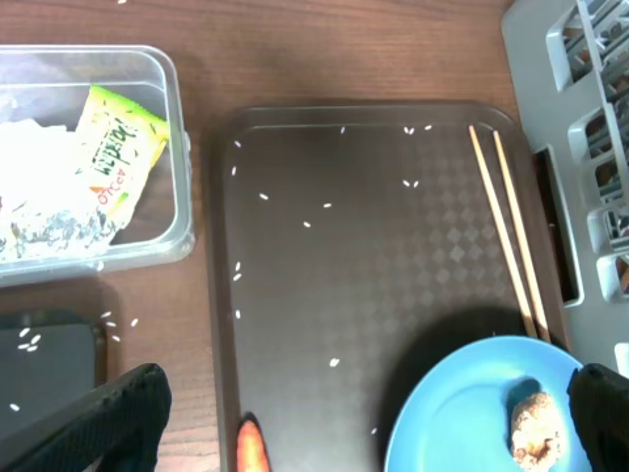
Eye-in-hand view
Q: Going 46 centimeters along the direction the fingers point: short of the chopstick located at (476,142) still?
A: No.
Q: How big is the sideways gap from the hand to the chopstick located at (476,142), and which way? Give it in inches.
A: I need to move sideways to line up with the chopstick located at (476,142), and the move is 3.9 inches to the right.
